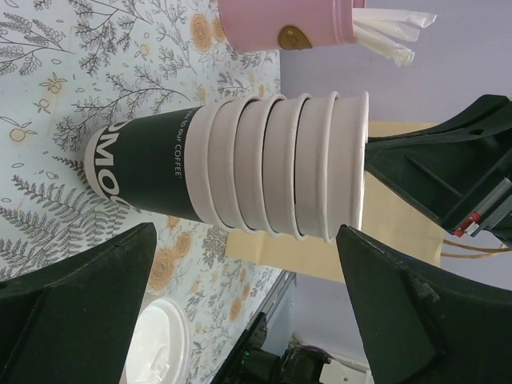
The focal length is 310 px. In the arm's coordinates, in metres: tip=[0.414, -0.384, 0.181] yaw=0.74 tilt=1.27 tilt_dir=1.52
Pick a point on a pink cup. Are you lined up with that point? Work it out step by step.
Pink cup: pixel (257, 26)
Where the gripper would land, going straight down: (38, 208)
Gap right in the image ≈ 0.232 m
Gap up in the image ≈ 0.185 m
Image right, in the arm's axes = (cos(yaw), sin(yaw)) = (cos(0.74), sin(0.74)) = (0.738, 0.674)
Image up, in the arm's axes = (-sin(yaw), cos(yaw)) = (-0.674, 0.738)
Move = gap right * image right + gap up * image up = 0.232 * (0.738, 0.674) + 0.185 * (-0.674, 0.738) = (0.047, 0.293) m
New position = tip + move = (0.414, -0.384) + (0.047, 0.293) = (0.461, -0.091) m
Distance to move = sqrt(0.047^2 + 0.293^2) = 0.297 m
Lined up (within 0.02 m)? 0.297 >= 0.02, so no
